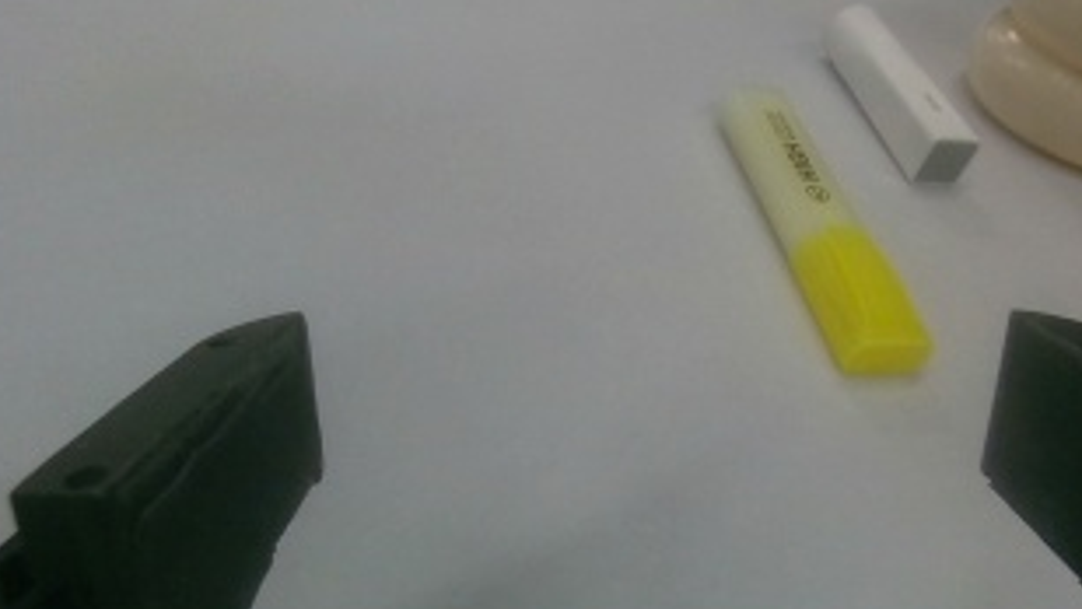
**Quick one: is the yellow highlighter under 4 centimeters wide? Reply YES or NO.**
YES

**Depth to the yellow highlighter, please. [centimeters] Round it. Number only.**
20

